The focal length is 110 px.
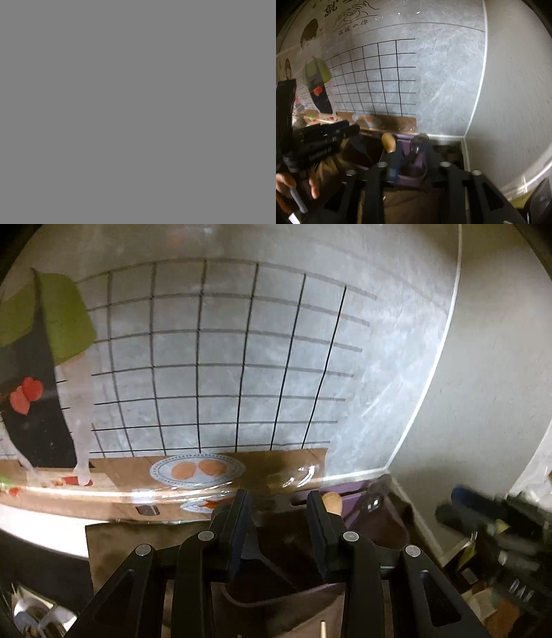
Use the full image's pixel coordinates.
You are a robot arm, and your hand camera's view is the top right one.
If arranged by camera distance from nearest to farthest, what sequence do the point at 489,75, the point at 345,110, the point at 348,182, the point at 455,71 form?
the point at 348,182
the point at 489,75
the point at 455,71
the point at 345,110

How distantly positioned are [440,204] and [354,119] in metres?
0.370

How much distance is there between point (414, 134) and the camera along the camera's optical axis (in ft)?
1.040

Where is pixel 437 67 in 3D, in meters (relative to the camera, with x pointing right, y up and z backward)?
(0.049, 0.101, -0.194)

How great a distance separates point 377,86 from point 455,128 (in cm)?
23.6

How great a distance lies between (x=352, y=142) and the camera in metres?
0.224

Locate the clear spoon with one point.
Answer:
[419, 142]

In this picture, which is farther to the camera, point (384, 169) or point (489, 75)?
point (489, 75)

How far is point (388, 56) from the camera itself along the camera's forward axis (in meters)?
0.194

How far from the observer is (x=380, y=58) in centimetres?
19.9

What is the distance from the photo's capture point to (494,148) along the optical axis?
133mm

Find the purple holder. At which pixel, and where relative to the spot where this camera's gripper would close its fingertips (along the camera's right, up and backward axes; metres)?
(412, 179), offset (-0.003, -0.073, -0.037)

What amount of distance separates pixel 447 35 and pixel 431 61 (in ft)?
0.214

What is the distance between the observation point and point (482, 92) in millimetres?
192

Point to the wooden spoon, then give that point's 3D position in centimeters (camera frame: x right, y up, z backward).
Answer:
[388, 142], at (-5.0, -5.2, -21.1)

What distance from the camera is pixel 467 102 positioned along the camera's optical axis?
9.00 inches

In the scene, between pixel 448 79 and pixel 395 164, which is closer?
pixel 395 164

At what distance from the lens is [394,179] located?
67 mm

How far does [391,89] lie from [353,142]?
0.160 metres

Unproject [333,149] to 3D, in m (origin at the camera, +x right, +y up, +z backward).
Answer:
(-0.096, -0.039, -0.096)
